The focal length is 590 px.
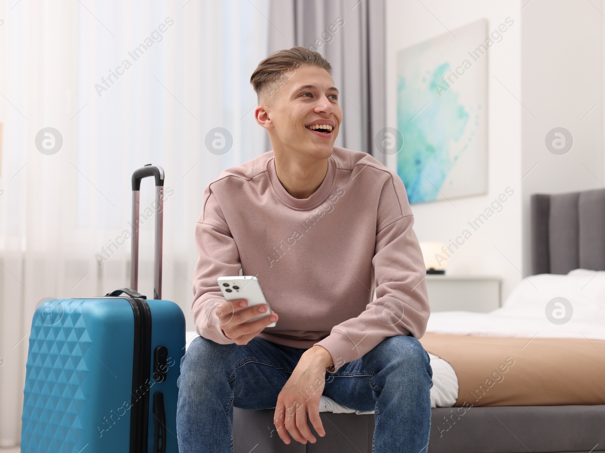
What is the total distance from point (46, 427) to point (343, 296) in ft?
2.52

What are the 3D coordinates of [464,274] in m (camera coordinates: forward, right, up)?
(3.55, 0.97, -0.29)

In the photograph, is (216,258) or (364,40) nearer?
(216,258)

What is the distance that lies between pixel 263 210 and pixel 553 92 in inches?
98.1

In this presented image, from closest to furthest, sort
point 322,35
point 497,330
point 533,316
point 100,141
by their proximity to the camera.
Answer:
point 497,330, point 533,316, point 100,141, point 322,35

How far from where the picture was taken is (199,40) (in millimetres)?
3492

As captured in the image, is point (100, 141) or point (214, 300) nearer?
point (214, 300)

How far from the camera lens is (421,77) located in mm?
3816

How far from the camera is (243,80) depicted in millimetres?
3650

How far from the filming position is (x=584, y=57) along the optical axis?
333 centimetres

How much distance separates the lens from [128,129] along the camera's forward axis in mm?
3241

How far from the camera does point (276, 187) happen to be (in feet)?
4.71

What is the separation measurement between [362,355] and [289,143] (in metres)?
0.54

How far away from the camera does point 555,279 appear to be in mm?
2822

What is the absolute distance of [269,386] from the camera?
125 centimetres

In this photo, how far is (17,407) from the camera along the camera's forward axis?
2.85 metres

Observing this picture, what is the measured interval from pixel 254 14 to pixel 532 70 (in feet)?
5.61

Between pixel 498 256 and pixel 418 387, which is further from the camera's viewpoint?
pixel 498 256

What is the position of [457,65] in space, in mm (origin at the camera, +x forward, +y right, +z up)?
(3563, 935, 974)

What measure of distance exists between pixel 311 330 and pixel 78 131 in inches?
89.8

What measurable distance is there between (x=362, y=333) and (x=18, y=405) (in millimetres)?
2356

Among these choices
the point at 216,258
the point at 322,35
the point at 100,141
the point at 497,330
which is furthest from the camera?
the point at 322,35

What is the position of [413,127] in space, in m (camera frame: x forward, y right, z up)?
(3.86, 0.72, 0.65)
